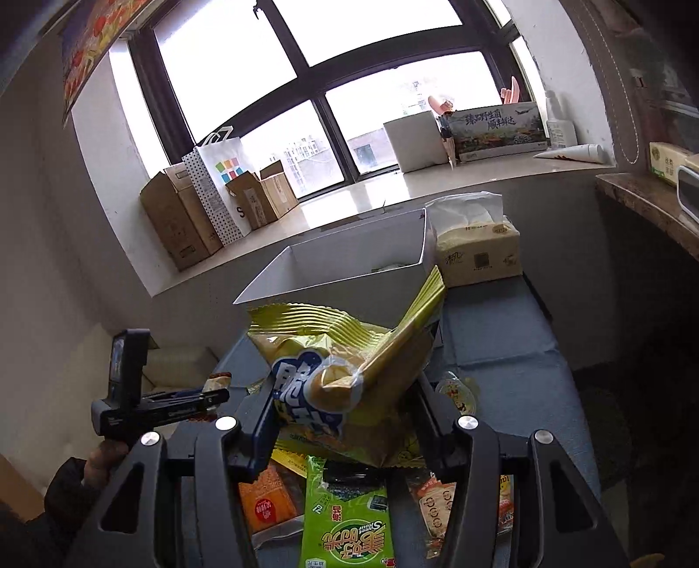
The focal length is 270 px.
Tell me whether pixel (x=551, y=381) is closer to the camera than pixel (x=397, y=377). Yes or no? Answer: no
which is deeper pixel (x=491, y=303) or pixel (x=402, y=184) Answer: pixel (x=402, y=184)
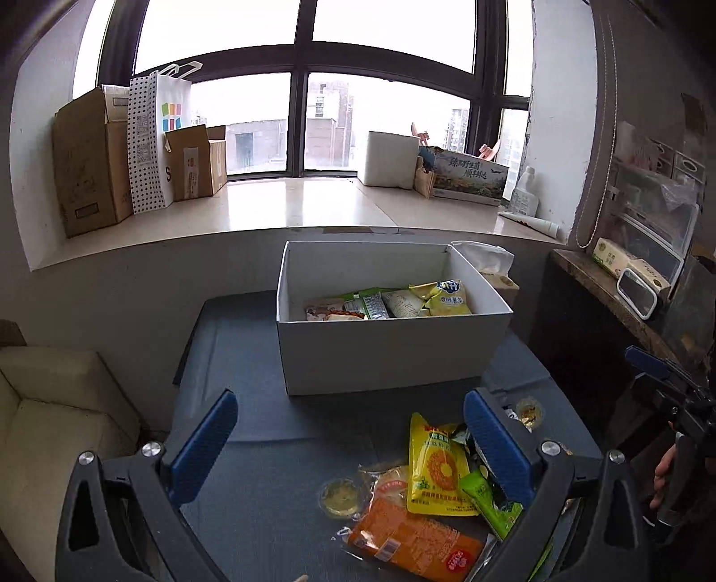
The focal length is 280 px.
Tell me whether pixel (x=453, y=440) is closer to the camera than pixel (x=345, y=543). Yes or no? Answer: no
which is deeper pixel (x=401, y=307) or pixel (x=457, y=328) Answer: pixel (x=401, y=307)
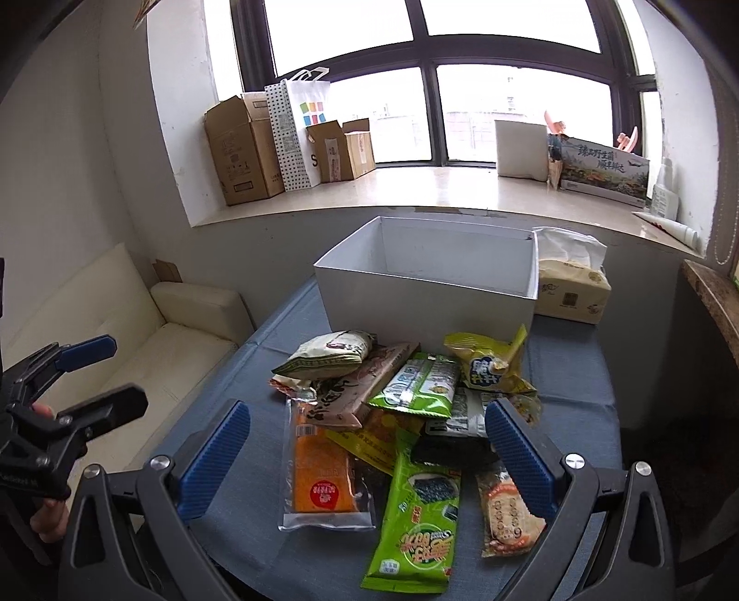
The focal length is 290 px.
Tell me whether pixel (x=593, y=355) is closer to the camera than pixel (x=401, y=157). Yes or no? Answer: yes
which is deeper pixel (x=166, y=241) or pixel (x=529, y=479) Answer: pixel (x=166, y=241)
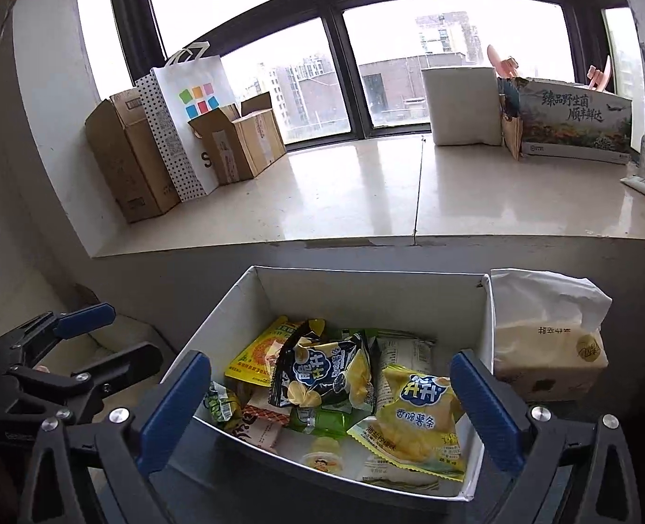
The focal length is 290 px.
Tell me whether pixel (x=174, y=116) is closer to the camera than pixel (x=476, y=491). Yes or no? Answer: no
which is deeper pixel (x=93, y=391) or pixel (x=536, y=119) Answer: pixel (x=536, y=119)
